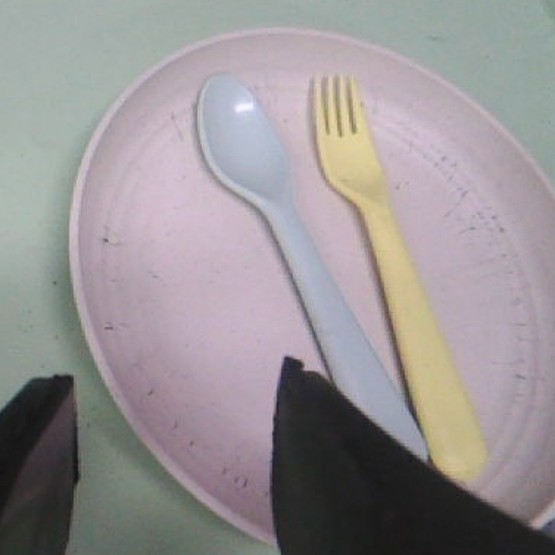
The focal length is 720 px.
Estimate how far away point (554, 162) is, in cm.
33.7
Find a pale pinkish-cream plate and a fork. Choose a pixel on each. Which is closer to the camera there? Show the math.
Pale pinkish-cream plate: at (192, 314), depth ≈ 25.1 cm
Fork: at (352, 167), depth ≈ 29.5 cm
Comparison: 25.1 < 29.5
Answer: pale pinkish-cream plate
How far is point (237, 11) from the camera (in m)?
0.32
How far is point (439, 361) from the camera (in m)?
0.27
